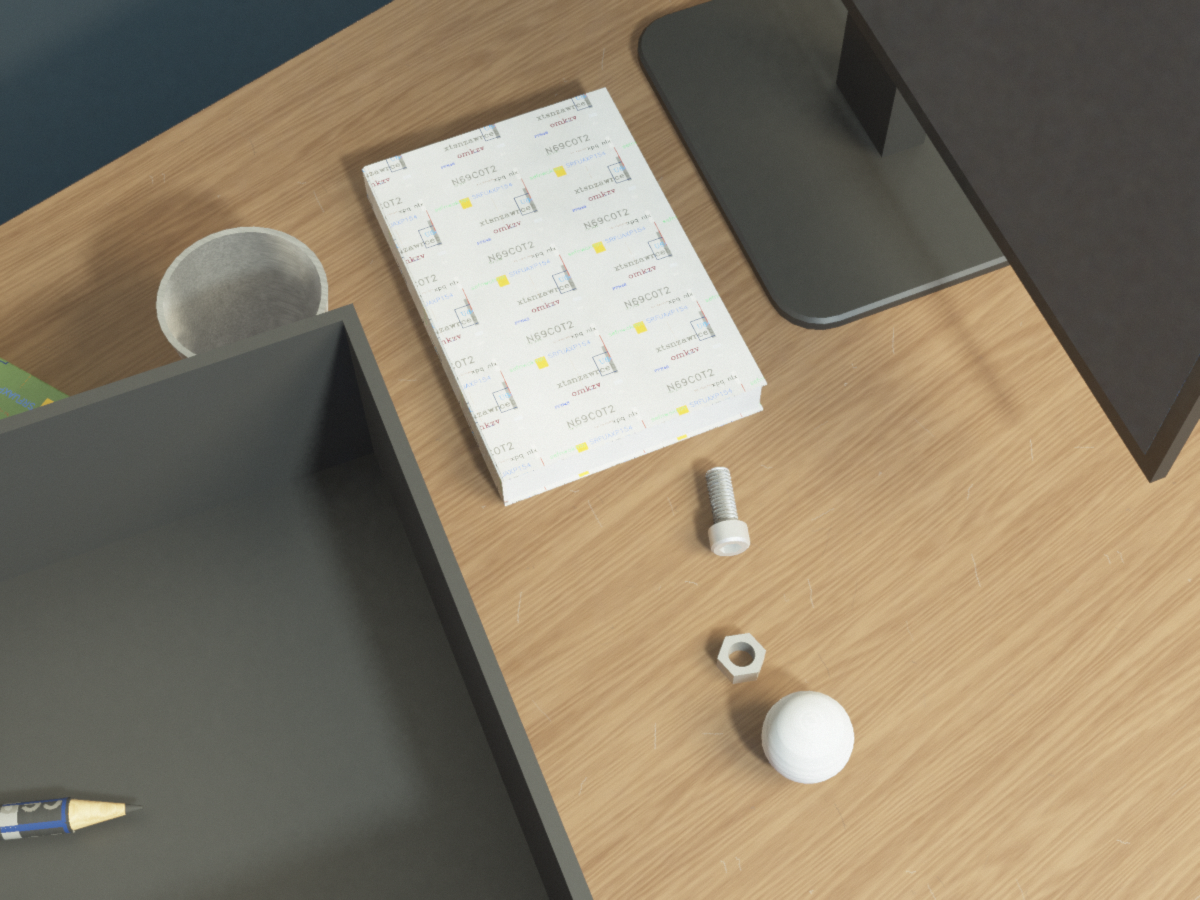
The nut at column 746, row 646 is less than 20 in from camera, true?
no

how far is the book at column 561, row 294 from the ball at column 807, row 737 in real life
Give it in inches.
10.2 in

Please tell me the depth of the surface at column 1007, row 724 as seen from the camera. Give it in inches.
31.5 in

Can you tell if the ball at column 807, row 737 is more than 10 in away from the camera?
yes

